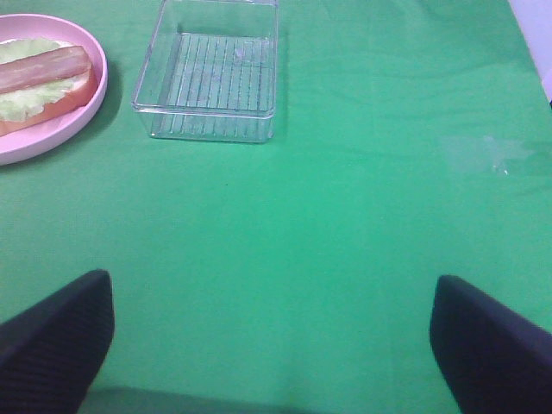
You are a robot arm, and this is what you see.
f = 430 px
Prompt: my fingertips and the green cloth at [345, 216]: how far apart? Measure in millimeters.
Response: Around 280 mm, I'd say.

